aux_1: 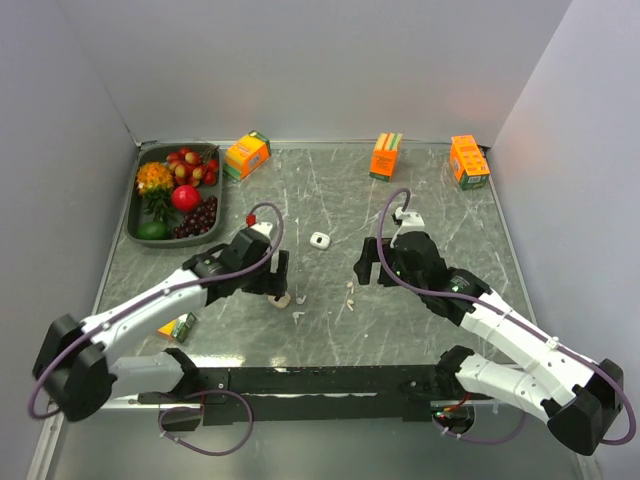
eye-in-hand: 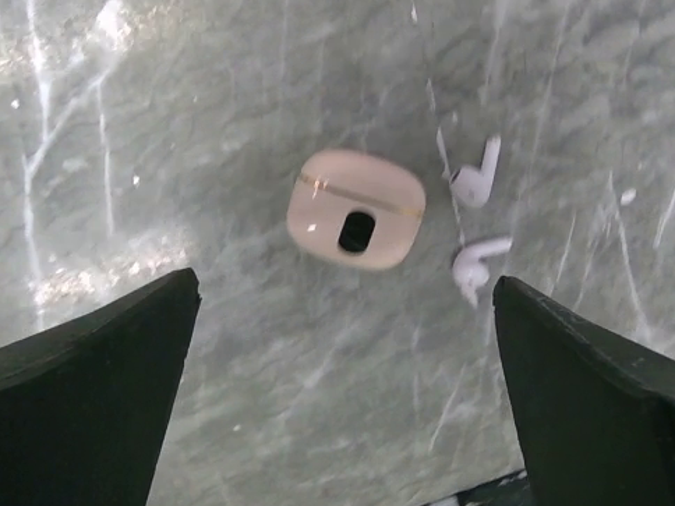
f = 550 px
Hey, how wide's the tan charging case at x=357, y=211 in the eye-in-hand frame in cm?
~5.2 centimetres.
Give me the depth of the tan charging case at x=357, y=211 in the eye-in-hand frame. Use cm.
~21.2 centimetres.
